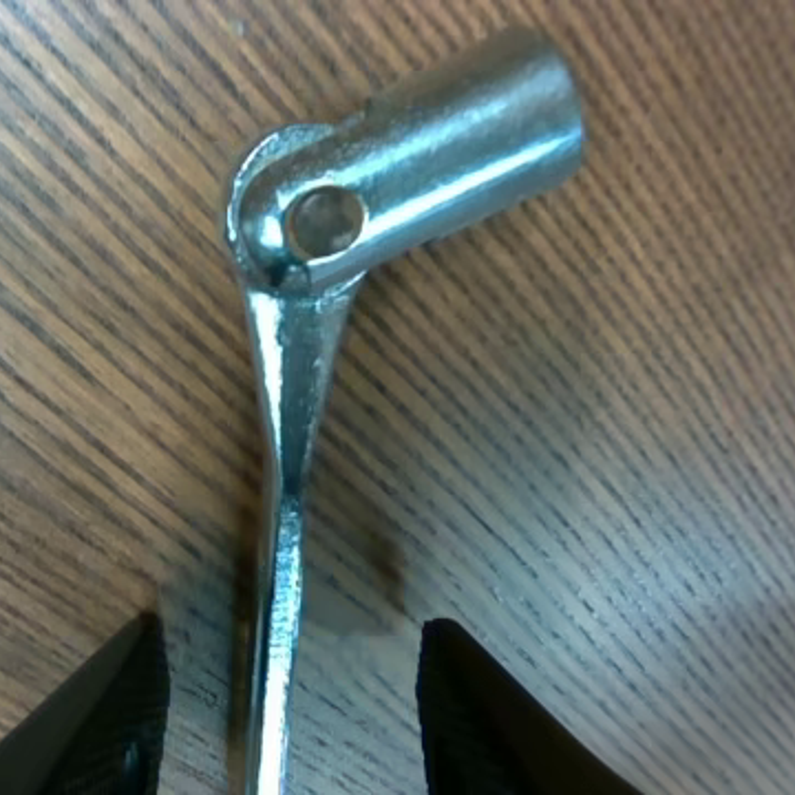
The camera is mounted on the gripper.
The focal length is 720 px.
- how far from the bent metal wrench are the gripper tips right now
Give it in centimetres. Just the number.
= 6.0
